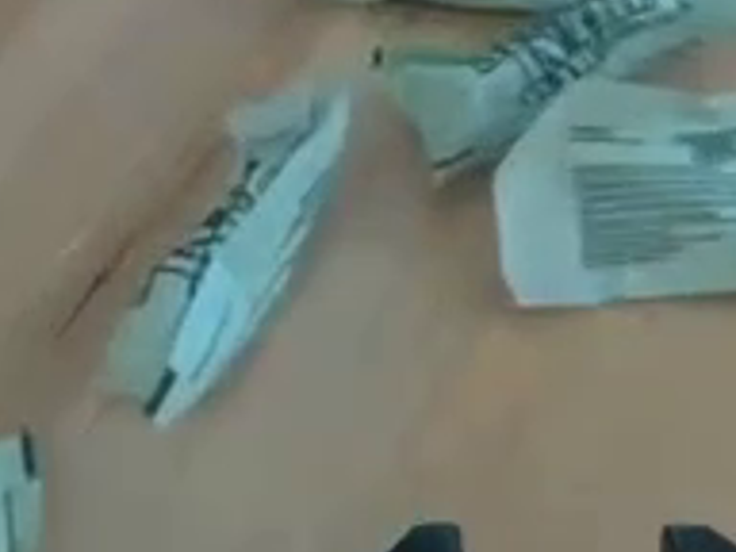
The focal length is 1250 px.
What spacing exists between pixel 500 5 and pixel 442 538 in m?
0.12

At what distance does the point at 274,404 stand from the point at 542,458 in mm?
37

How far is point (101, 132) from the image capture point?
0.20 m

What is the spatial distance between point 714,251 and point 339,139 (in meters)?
0.06

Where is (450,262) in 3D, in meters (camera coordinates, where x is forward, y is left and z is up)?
(0.182, -0.012, 0.002)

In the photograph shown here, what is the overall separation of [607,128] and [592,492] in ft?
0.17

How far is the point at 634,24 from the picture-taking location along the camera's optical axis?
18.8 centimetres

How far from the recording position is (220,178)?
19.3 cm

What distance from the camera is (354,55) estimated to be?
0.20m

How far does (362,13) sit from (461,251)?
0.05 metres

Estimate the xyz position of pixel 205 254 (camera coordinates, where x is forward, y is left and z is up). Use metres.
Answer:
(0.168, 0.021, 0.002)

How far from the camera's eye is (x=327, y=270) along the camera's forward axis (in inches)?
7.20

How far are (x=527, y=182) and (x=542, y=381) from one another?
0.03 m

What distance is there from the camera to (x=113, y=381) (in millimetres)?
177

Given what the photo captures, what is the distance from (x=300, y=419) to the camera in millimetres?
171

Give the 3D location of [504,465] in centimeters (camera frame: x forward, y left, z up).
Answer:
(16.5, -1.8, -2.5)

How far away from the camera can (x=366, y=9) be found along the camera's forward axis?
8.14 inches

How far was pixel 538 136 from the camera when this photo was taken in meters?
0.17
